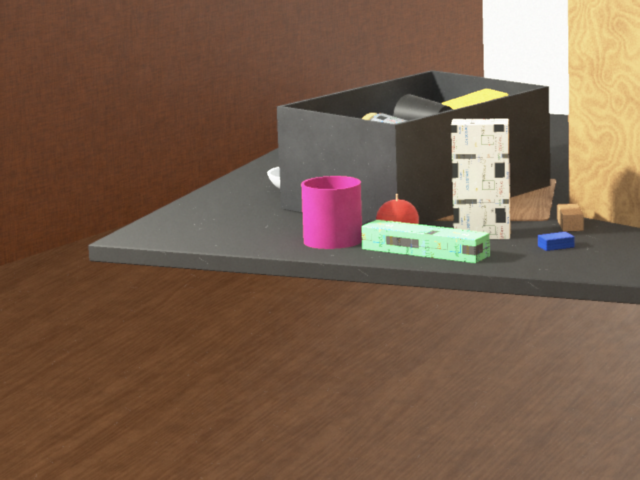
Q1. In terms of distance from the camera, by what margin does the spot at pixel (132, 89) exceed the box at (481, 176), in meters?
A1. about 4.00 meters

Q2. In terms of distance from the camera, by what margin does the spot at pixel (325, 282) exceed the block at (556, 241), in meters?
A2. about 3.35 meters

Q3. In terms of distance from the camera, by what margin does the spot at pixel (177, 372) exceed the spot at pixel (302, 148), in meters?
A3. about 2.31 meters

Q4. If you stretched a string from the block at (556, 241) straight to the spot at pixel (325, 282), how long would it be, in meters?
A4. about 3.37 meters

Q5. is the camera less than 5.6 meters away from the spot at pixel (466, 254)
(Y/N)
A5. Y

